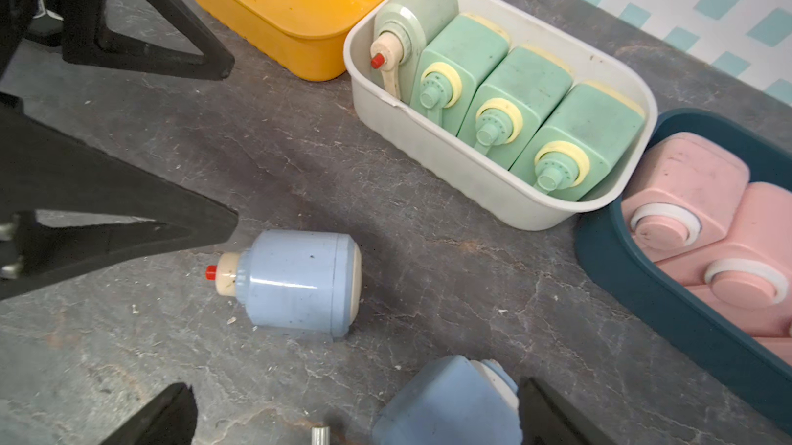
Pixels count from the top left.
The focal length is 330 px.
* **end effector advance needed to reach the white storage box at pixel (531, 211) (inches):** 6.6
* **the white storage box left-right relation to gripper:** right
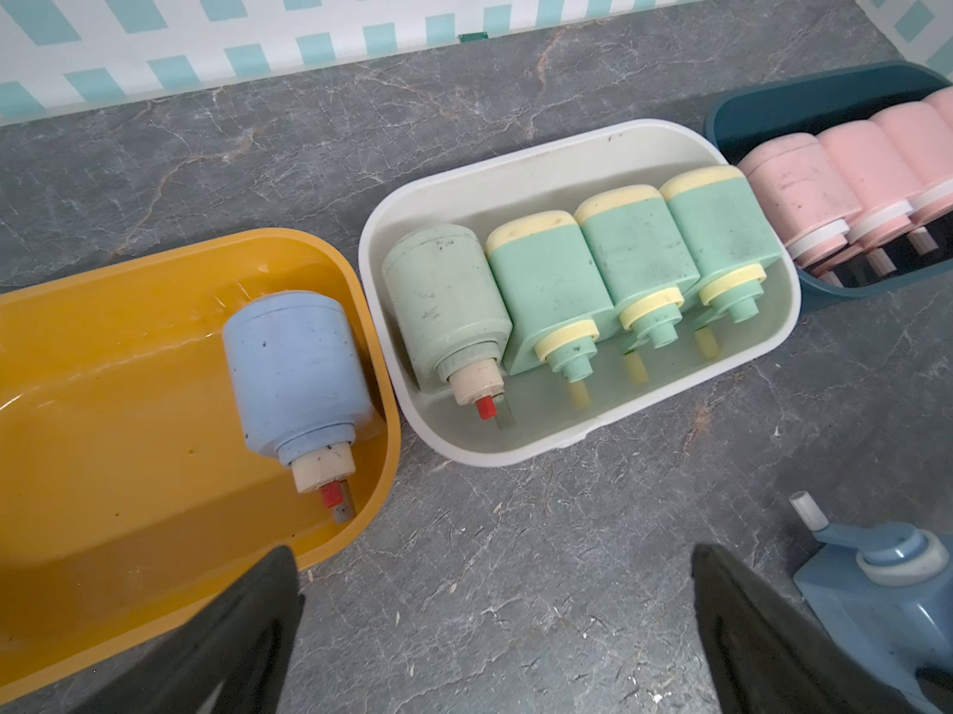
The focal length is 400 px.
* **end effector advance needed to reach the yellow bin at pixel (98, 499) (inches):** 4.0
* **the yellow bin left-right relation to gripper:** left
